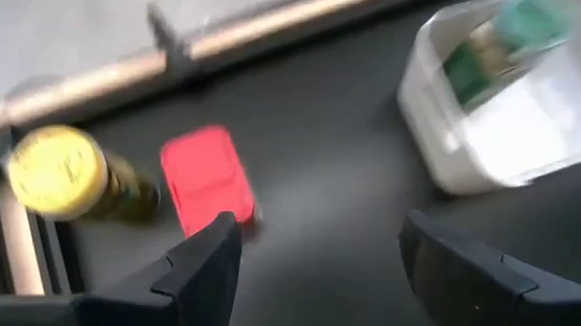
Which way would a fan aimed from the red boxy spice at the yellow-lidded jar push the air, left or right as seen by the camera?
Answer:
Left.
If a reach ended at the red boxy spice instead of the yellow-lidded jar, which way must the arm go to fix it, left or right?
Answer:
Left.
